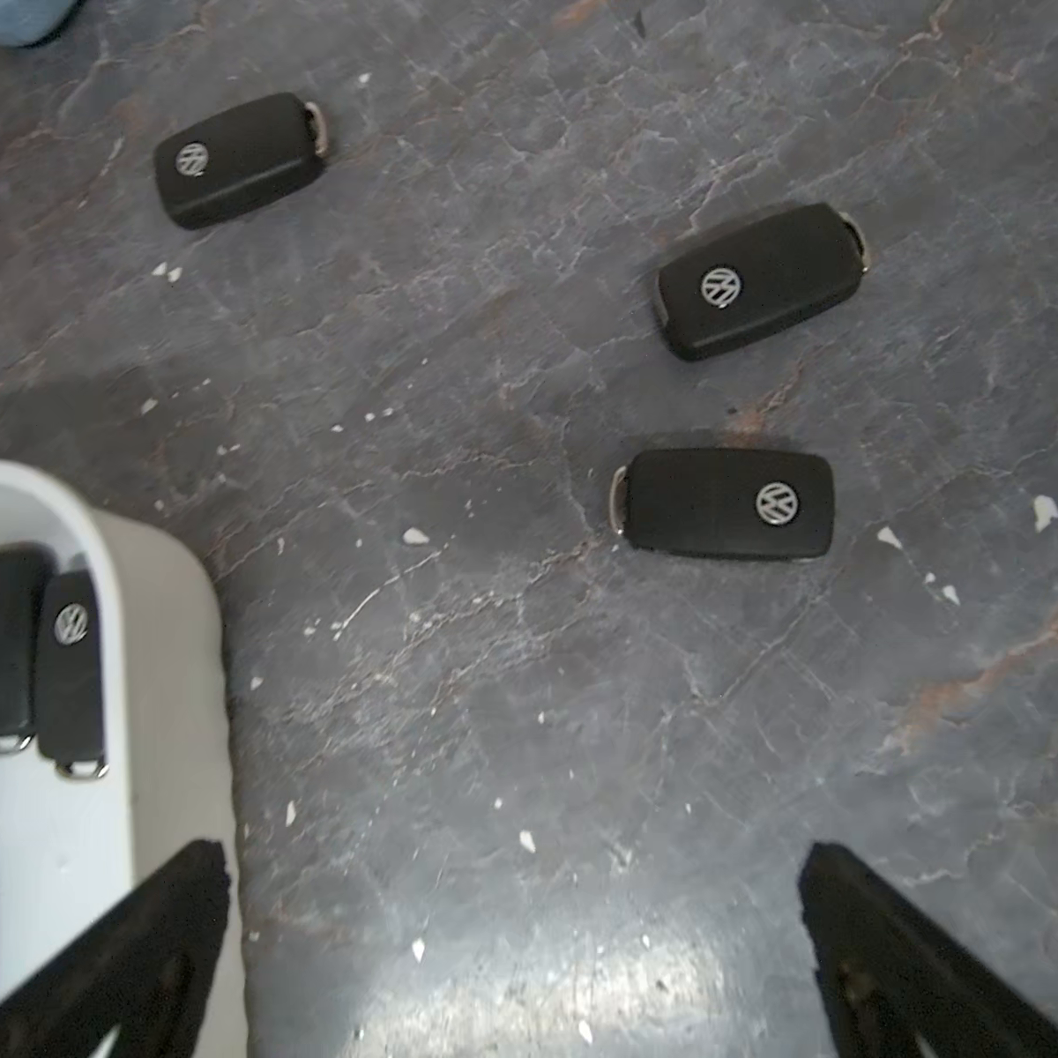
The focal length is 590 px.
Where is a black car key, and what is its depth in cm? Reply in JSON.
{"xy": [780, 270], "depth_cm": 19.6}
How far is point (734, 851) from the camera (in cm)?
19.2
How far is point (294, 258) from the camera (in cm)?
23.6
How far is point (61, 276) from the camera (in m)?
0.249
